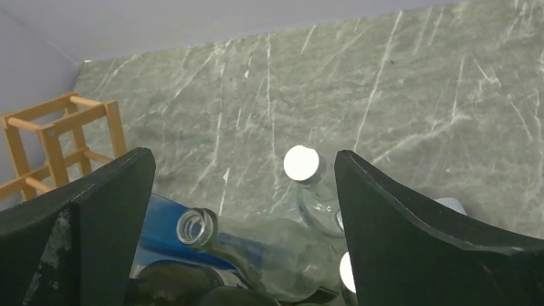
<question>How far must the end effector move forward until its tips are level with the dark green wine bottle at 171,284? In millimeters, please. No need to be exact. Don't use digits.</question>
<answer>Thirty-four millimetres.</answer>
<question>What is the lateral distance, with direction, from the gripper tips to the dark green wine bottle at 171,284? In millimeters, please. No need to be exact. Don't use digits.</question>
<answer>Left eighty millimetres.</answer>
